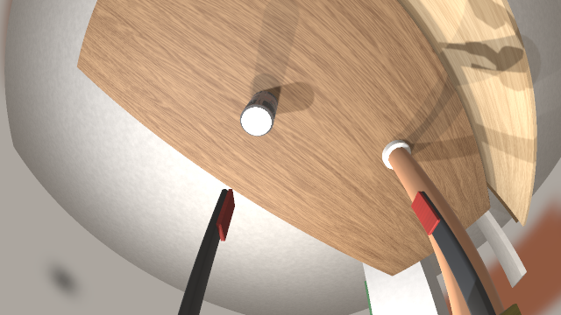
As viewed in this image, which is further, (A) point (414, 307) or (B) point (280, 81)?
(A) point (414, 307)

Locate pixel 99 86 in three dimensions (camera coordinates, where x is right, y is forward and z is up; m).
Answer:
(-0.597, 0.460, 0.236)

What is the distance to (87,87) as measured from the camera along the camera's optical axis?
1213 millimetres

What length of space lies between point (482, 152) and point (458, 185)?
0.974ft

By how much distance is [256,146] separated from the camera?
55.3 cm

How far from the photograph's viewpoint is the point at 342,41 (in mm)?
397

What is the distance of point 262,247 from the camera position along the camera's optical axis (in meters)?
2.120

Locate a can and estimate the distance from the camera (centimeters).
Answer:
(259, 114), 37.6 centimeters

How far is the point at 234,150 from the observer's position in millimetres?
564

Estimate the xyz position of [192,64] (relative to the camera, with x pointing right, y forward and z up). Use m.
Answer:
(-0.218, 0.439, 0.231)

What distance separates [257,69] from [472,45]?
0.559 m

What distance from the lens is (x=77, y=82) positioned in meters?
1.177

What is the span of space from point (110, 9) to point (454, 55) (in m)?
1.031

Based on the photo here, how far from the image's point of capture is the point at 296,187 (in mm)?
621

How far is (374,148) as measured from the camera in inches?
21.02

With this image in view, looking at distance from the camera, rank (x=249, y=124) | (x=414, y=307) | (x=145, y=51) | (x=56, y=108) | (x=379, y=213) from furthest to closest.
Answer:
(x=56, y=108)
(x=414, y=307)
(x=379, y=213)
(x=145, y=51)
(x=249, y=124)

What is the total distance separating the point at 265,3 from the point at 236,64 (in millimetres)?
158
